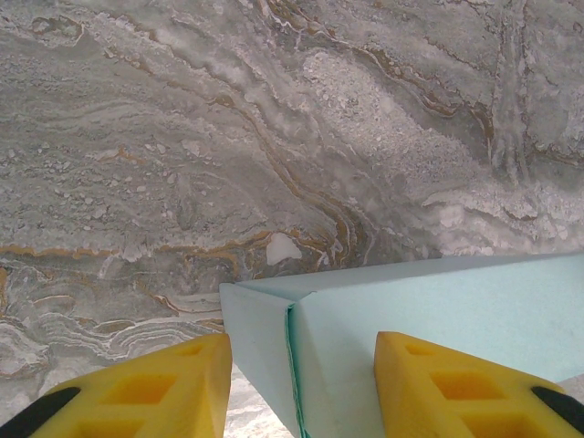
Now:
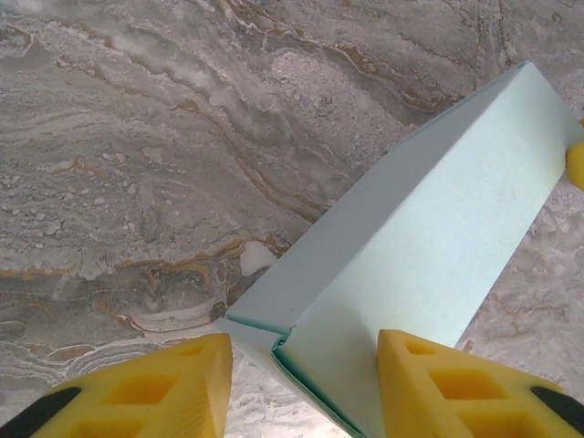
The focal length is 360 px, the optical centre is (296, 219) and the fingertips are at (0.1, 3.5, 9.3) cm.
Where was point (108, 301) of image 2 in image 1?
[147, 282]
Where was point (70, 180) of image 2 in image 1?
[115, 167]
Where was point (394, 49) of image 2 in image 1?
[419, 54]
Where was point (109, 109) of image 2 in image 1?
[151, 101]
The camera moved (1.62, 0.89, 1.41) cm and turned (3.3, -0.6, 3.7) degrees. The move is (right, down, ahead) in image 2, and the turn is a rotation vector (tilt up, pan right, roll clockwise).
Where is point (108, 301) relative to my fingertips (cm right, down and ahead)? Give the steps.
Same point in image 1: (147, 282)
Lens distortion: small
Without the rotation = (147, 282) rotated by (-3.3, 0.6, -3.7) degrees = (155, 313)
Shift in x = 155 - 108 = 47 px
Pixels from centre = 155 - 296 = -141 px
Depth = (focal length · move right - pixels from centre · move ahead) / shift = (360 · 1.62 - (-141) · 1.41) / 47 = (583.2 - (-198.81)) / 47 = 782.01 / 47 = 16.6 cm
Right of the camera = (x - centre x) · depth / focal length = (108 - 296) · 16.6 / 360 = -8.7 cm
Down from the camera = (y - centre y) · depth / focal length = (301 - 219) · 16.6 / 360 = 3.8 cm
Offset = (right, down, depth) - fingertips = (-8.7, 3.8, 16.6) - (0.1, 3.5, 9.3) = (-8.8, 0.3, 7.3) cm
Between the fingers? no
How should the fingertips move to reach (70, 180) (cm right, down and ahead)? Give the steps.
Same point in image 1: (115, 167)
Lens distortion: small
Without the rotation = (115, 167) rotated by (-3.3, 0.6, -3.7) degrees = (118, 200)
Shift in x = 118 - 70 = 48 px
Pixels from centre = 118 - 296 = -178 px
Depth = (focal length · move right - pixels from centre · move ahead) / shift = (360 · 1.62 - (-178) · 1.41) / 48 = (583.2 - (-250.98)) / 48 = 834.18 / 48 = 17.4 cm
Right of the camera ≈ -11.1 cm
Down from the camera ≈ -1.9 cm
Offset = (right, down, depth) - fingertips = (-11.1, -1.9, 17.4) - (0.1, 3.5, 9.3) = (-11.2, -5.4, 8.1) cm
Between the fingers? no
